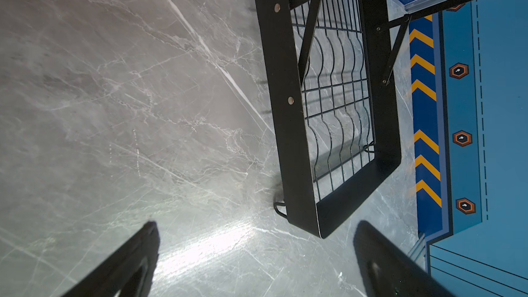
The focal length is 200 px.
Question: which way to nudge the arm for the black dish rack at (284, 81), left or right
Answer: right

Question: Report the distance the black dish rack at (284, 81) lies ahead of the fingertips along the gripper's heading. Give it in cm.
Answer: 15.7

